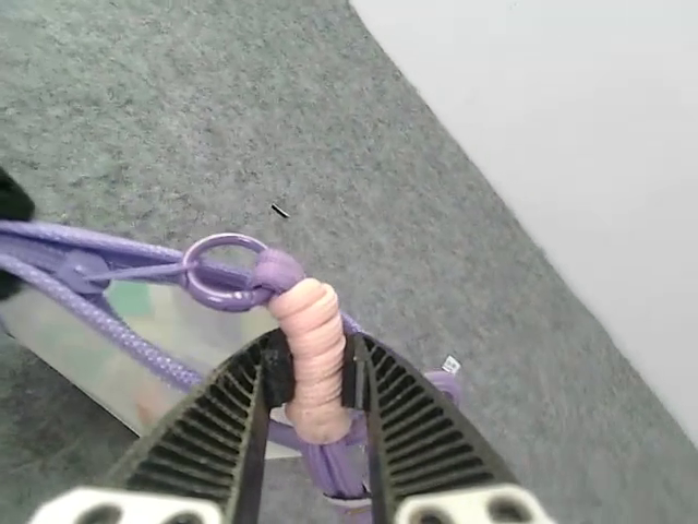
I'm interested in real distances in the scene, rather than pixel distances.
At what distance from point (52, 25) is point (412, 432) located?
41.0 centimetres

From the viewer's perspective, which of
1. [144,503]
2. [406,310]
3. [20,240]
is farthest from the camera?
[406,310]

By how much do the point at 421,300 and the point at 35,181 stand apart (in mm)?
295

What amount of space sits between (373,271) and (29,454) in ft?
0.844

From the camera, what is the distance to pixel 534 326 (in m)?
0.463

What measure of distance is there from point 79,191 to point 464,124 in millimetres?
382

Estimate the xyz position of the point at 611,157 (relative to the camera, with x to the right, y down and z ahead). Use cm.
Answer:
(24.4, -9.2, 45.3)

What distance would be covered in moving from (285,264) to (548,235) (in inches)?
18.42

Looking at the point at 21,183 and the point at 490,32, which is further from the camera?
the point at 490,32

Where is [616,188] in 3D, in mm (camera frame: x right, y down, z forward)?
(255, -65, 464)

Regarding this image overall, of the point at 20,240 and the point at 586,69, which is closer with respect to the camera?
the point at 20,240

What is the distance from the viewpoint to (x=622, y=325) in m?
0.536

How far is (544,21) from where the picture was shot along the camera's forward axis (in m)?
0.430

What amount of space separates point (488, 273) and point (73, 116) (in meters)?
0.362

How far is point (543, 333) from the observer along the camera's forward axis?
0.464 m

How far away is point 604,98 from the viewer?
0.430m

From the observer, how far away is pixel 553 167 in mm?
495

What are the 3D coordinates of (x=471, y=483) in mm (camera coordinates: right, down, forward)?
(22, 38, 83)

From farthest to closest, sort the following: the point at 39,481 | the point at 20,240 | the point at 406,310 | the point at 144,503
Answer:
the point at 406,310 > the point at 39,481 > the point at 20,240 > the point at 144,503

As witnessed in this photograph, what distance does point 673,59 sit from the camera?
38.0cm

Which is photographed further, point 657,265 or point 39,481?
point 657,265

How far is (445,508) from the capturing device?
77mm

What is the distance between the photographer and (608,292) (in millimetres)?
526
